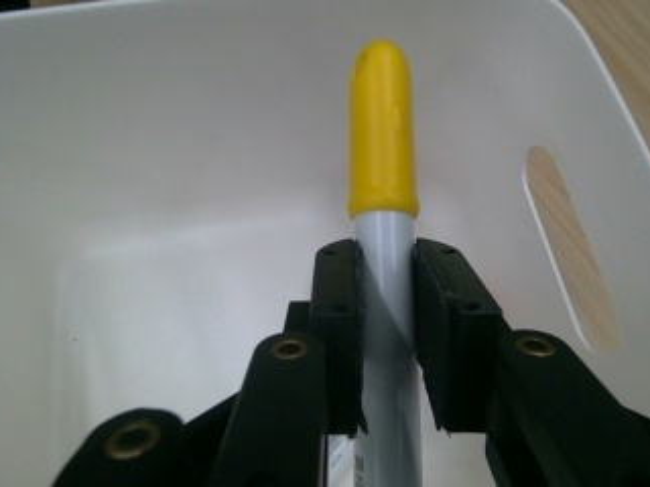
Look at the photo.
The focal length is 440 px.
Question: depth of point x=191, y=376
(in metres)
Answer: 0.238 metres.

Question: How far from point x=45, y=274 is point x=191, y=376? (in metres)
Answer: About 0.096 metres apart.

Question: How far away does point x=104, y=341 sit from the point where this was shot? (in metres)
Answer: That's 0.243 metres.

